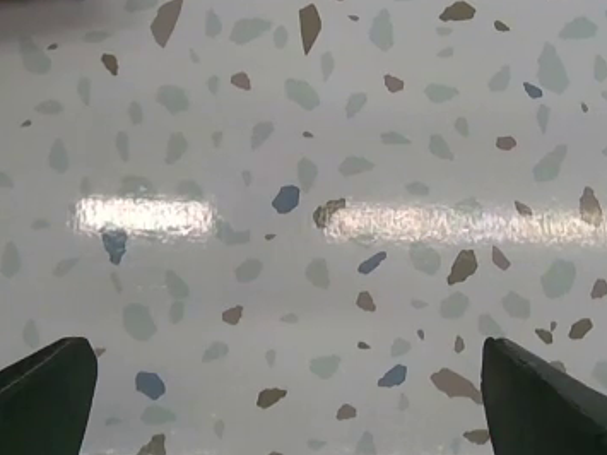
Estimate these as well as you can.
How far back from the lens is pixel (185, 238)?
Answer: 33.7cm.
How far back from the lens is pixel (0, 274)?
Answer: 33.4cm.
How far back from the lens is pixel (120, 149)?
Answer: 34.1cm.
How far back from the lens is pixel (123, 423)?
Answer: 32.7cm.
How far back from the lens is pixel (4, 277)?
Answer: 33.4cm.
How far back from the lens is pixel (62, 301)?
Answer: 33.3cm.
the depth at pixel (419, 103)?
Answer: 34.5cm.
